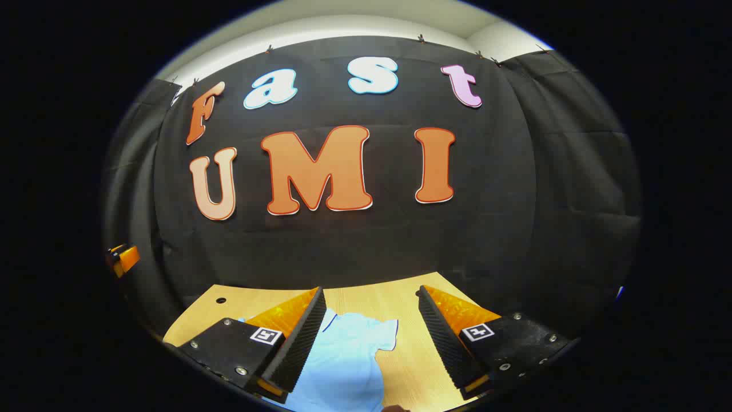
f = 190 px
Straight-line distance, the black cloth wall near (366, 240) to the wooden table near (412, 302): 30 cm.
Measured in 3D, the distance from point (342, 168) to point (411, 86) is 46 cm.
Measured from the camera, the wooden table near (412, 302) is 53 cm away.
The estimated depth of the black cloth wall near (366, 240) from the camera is 64 cm.
